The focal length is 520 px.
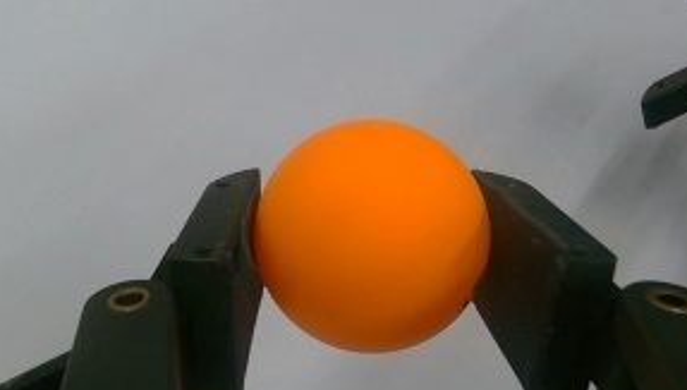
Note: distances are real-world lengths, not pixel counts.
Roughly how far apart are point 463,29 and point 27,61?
24.9 cm

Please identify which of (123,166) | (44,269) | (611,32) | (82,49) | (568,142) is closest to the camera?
(44,269)

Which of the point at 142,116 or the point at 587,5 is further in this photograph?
the point at 587,5

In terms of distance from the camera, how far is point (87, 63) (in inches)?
10.24

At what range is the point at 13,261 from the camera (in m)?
0.20

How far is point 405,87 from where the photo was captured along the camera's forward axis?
0.30 metres

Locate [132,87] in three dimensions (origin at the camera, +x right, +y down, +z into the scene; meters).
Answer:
(-0.107, -0.055, 0.259)

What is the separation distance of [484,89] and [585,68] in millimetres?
76

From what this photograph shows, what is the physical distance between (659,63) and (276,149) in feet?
0.87

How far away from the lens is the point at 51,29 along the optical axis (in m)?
0.27

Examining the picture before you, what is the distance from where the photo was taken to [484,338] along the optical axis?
23.0 cm

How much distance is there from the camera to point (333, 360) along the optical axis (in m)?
0.21

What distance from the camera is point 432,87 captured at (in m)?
0.30

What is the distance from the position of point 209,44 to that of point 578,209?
21.6 cm

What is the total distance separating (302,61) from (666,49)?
25.0 centimetres

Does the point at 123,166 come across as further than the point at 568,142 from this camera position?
No

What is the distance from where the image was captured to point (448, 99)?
29.9 centimetres

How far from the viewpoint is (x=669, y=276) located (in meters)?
0.27

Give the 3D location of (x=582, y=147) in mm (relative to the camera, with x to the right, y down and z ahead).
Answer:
(134, -27, 301)

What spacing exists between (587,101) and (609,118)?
0.051 feet

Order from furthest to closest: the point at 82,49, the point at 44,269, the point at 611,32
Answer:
the point at 611,32
the point at 82,49
the point at 44,269

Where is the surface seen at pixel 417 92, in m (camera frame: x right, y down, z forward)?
(0.041, -0.058, 0.297)

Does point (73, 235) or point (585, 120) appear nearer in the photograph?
point (73, 235)
